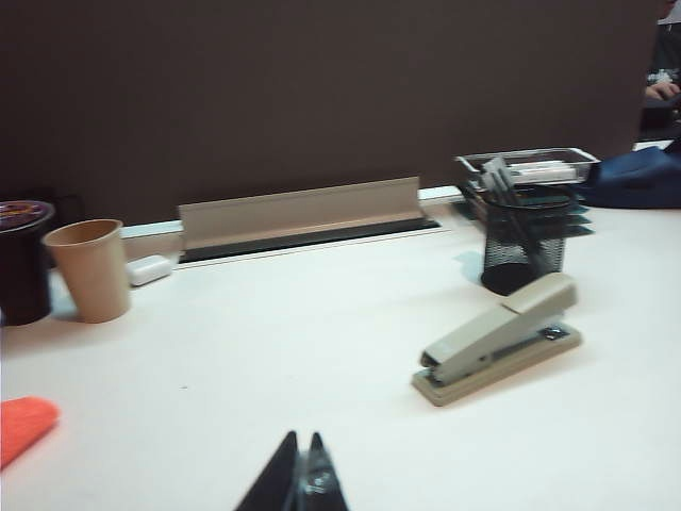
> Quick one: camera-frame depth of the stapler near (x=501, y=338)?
38.0 cm.
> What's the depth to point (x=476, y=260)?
59.6 cm.
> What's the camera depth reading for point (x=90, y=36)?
63.6 cm.
